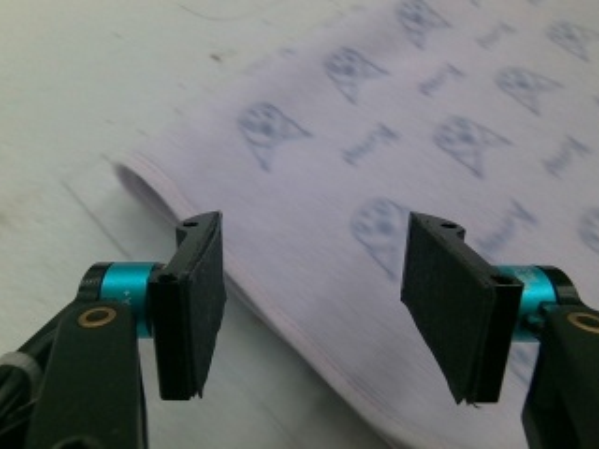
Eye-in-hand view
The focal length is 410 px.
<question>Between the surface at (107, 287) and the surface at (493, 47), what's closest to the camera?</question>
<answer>surface at (107, 287)</answer>
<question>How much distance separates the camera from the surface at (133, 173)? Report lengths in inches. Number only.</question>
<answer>5.3</answer>
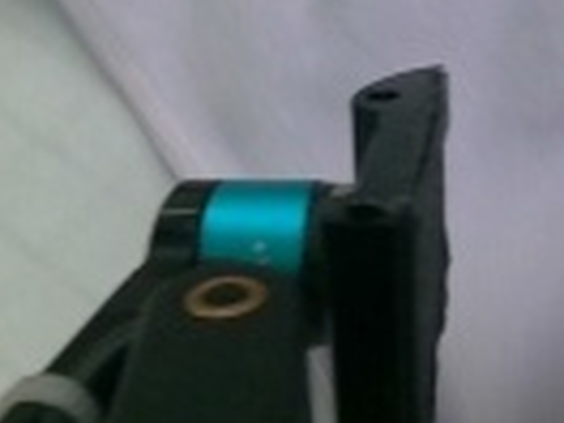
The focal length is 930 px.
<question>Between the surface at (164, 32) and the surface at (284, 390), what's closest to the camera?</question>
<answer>surface at (284, 390)</answer>
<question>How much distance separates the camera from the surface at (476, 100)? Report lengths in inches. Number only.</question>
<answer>8.2</answer>
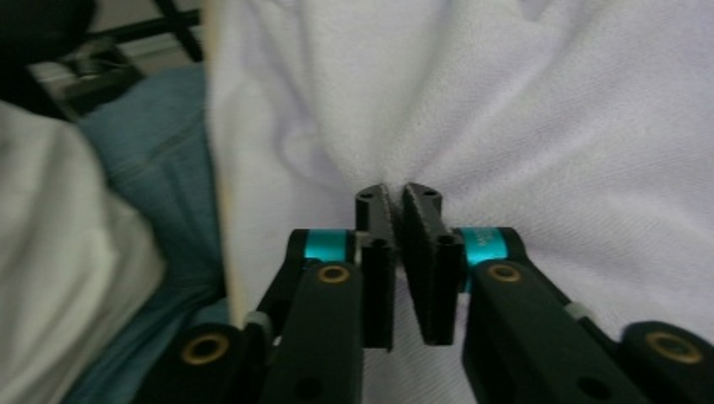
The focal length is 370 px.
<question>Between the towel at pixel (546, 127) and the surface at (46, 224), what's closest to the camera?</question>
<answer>towel at pixel (546, 127)</answer>
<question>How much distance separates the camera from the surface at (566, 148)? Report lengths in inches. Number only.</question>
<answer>5.8</answer>
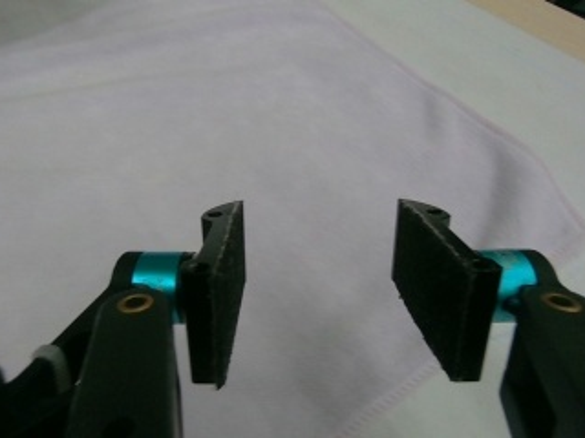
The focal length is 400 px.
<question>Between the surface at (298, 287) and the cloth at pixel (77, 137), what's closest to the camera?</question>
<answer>surface at (298, 287)</answer>
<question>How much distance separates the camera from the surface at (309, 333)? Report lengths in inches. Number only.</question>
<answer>6.7</answer>
